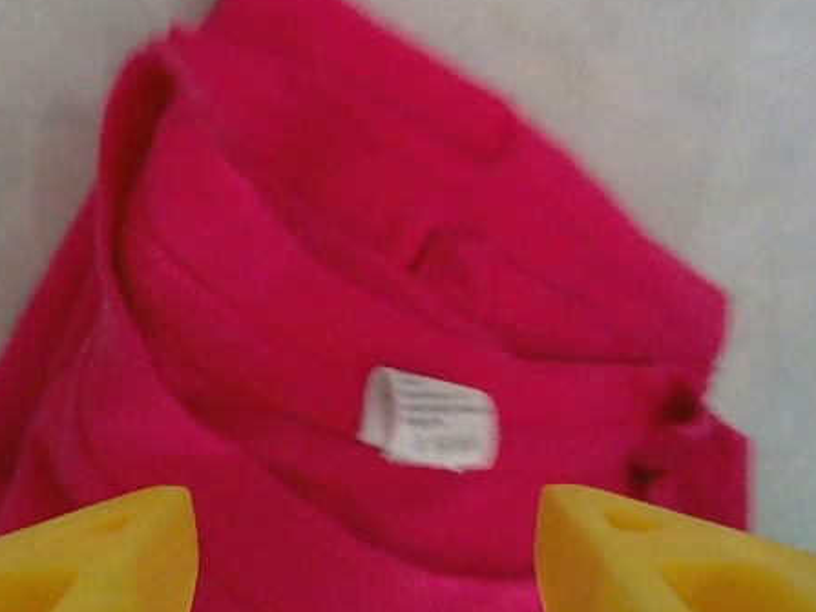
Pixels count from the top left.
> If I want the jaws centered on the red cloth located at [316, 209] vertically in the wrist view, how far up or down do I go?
up by 0.8 centimetres
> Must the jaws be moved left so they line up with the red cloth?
yes
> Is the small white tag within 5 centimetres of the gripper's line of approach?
yes
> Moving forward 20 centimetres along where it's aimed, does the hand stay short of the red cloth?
no
